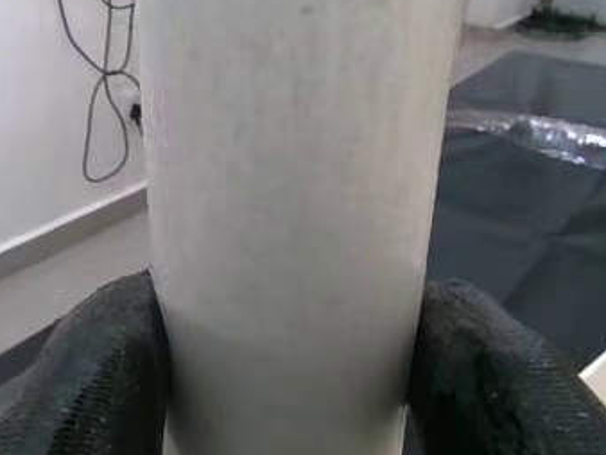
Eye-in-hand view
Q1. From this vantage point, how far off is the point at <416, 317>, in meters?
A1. 0.090 meters

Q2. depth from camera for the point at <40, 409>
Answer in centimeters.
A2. 6.7 centimeters

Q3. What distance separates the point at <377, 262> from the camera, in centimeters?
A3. 7.9 centimeters

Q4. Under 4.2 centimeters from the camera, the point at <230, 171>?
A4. No

